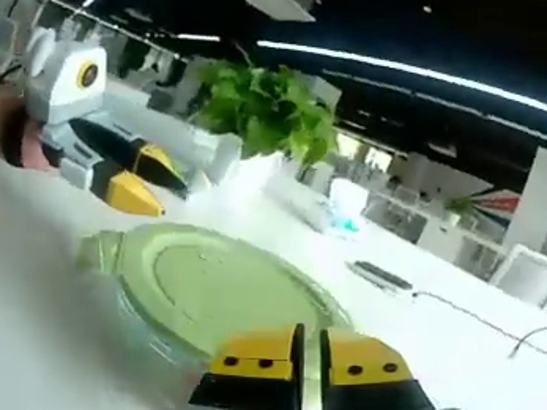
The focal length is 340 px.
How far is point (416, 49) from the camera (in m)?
3.912
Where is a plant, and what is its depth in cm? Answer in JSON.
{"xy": [264, 106], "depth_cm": 68.7}
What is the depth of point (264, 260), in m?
0.273
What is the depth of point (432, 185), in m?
5.324
